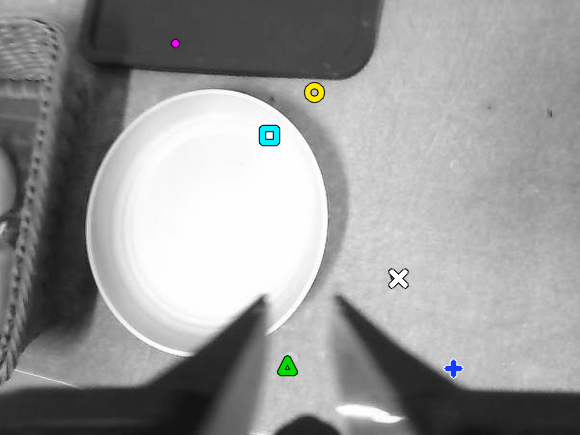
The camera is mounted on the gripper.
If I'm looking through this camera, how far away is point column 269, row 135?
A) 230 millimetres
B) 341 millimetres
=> B
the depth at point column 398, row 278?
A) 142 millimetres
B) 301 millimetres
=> B
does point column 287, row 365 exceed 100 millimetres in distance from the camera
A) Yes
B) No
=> A
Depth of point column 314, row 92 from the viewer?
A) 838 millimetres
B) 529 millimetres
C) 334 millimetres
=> C
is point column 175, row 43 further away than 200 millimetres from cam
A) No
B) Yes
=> B
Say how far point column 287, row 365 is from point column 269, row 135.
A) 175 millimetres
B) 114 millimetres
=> A
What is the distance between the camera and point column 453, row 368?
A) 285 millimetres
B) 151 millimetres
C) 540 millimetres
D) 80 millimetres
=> A
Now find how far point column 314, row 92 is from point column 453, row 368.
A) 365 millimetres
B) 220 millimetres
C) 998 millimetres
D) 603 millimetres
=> B
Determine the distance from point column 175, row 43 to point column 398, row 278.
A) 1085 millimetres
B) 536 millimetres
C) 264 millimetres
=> C
